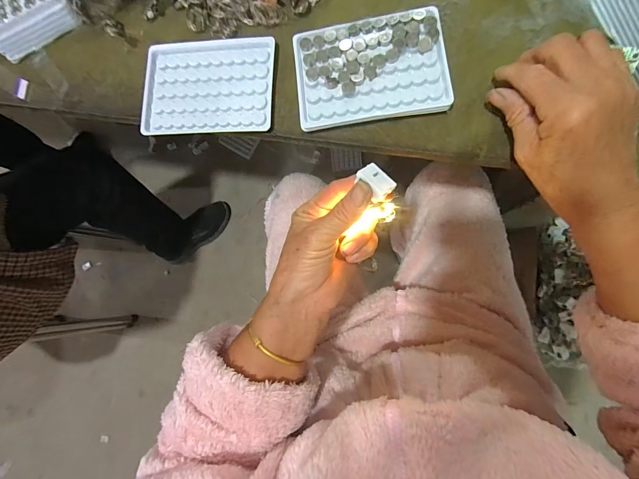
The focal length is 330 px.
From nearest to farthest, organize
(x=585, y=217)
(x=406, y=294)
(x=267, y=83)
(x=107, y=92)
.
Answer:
(x=585, y=217)
(x=267, y=83)
(x=107, y=92)
(x=406, y=294)

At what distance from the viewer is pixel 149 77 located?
0.325 metres

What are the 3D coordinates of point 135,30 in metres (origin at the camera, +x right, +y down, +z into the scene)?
(-0.196, -0.223, 0.347)

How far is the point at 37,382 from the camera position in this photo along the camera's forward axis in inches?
42.31

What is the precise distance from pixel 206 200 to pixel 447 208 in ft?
2.768

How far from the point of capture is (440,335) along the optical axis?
15.76 inches

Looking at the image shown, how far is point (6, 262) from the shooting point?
542 mm

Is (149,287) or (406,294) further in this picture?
(149,287)

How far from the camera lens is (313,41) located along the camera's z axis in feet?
0.972

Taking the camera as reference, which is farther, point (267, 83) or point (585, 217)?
point (267, 83)

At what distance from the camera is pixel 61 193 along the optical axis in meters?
0.709

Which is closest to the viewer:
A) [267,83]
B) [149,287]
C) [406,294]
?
[267,83]

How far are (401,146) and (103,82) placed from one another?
0.318 meters

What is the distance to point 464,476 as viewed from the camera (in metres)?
0.222

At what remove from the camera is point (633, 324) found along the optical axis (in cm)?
24.3

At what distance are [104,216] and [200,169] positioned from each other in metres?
0.385

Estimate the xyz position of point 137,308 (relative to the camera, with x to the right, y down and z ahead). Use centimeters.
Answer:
(-58.1, 22.0, 104.1)

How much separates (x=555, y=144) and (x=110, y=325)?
3.863ft

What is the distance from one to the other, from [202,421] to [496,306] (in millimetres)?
357

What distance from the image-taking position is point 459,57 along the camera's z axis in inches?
11.80

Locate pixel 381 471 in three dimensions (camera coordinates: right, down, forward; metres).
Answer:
(0.040, 0.148, 0.210)
